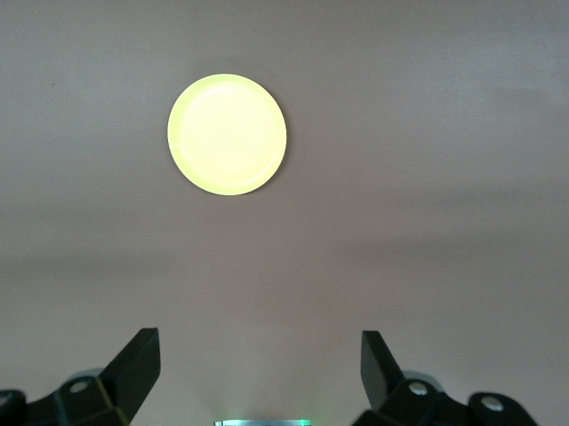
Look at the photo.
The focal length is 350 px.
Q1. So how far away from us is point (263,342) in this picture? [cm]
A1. 64.4

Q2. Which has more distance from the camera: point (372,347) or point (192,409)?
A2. point (192,409)

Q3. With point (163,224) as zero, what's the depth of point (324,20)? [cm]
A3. -8.1

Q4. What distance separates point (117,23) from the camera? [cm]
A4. 51.0

